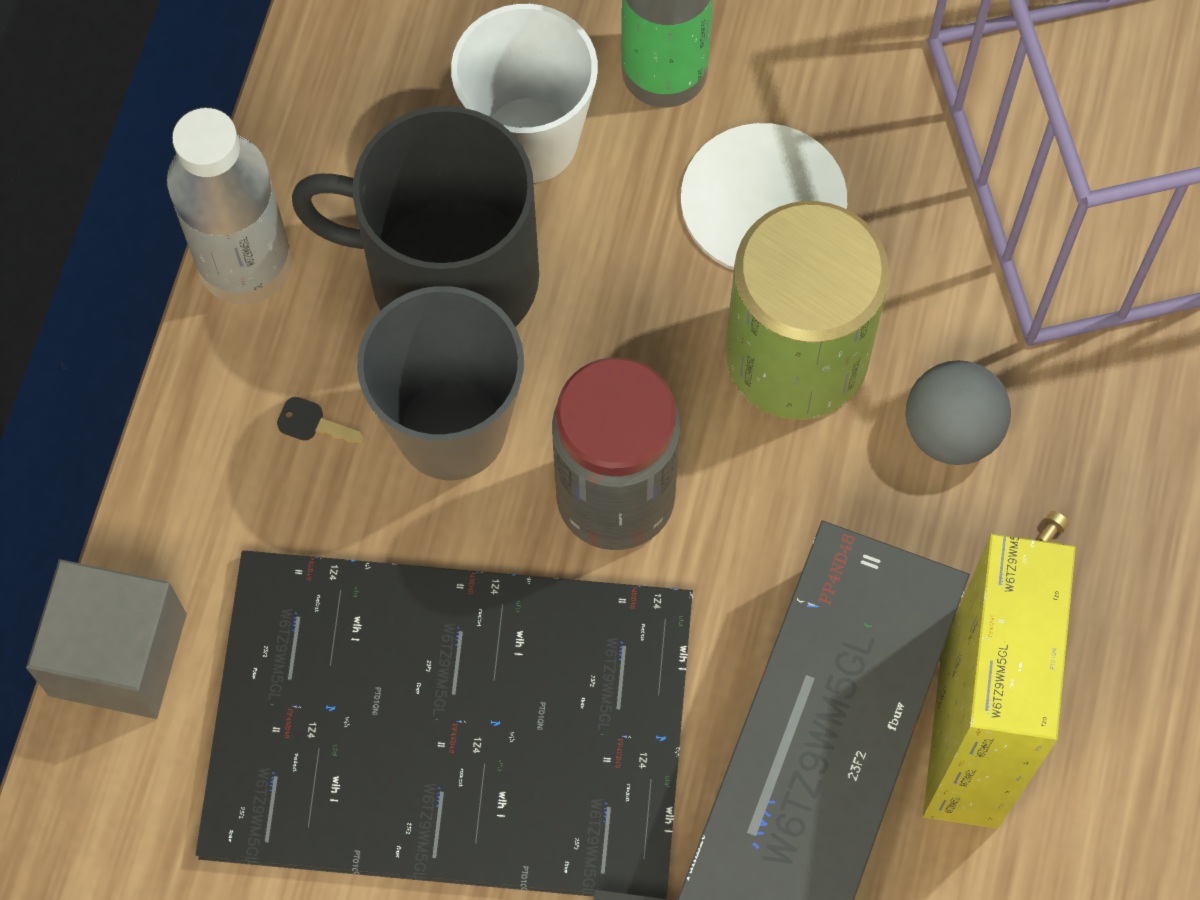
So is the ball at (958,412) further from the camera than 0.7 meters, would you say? yes
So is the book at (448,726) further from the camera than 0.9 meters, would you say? yes
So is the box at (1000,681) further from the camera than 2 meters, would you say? no
